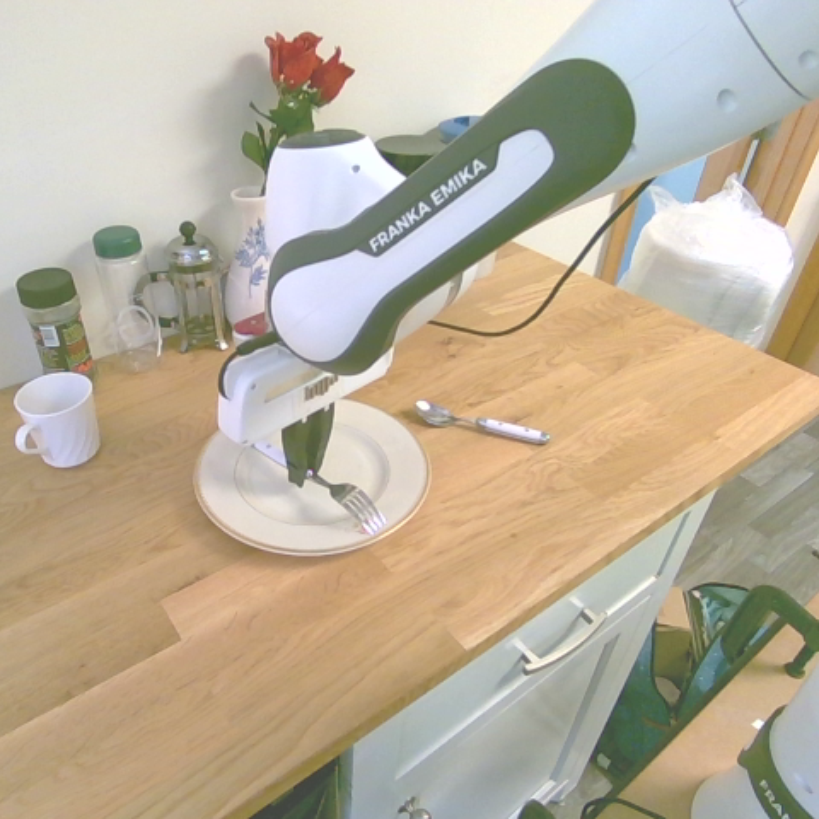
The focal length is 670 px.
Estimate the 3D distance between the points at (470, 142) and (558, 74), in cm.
5.0
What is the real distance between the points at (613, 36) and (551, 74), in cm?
3.1
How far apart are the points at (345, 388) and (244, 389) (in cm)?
13.0
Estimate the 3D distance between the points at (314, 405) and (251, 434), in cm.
7.5
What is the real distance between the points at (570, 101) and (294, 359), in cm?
32.3
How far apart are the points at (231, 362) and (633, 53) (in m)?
0.354
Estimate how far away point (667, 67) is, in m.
0.307
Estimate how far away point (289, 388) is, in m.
0.606
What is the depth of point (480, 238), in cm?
36.0
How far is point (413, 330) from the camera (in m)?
0.469
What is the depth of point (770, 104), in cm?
31.4
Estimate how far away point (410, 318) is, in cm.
44.4
